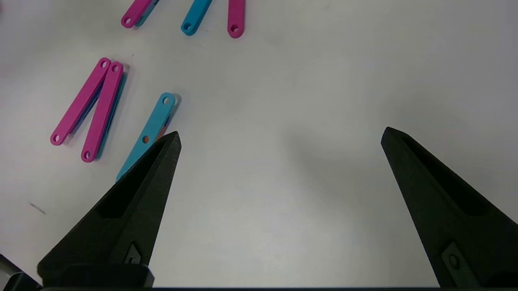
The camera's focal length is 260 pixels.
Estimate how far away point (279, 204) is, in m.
0.258
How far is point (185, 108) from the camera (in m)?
0.304
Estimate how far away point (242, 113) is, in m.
0.285
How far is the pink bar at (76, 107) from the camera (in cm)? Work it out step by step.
Real size ~ 12.9 cm
Edges: (53, 144), (108, 59)
Size in the image = sqrt((108 - 53)**2 + (144 - 59)**2) = 101 px
Distance from the camera = focal length * real size / size in the image = 260 * 12.9 / 101 = 33.2 cm
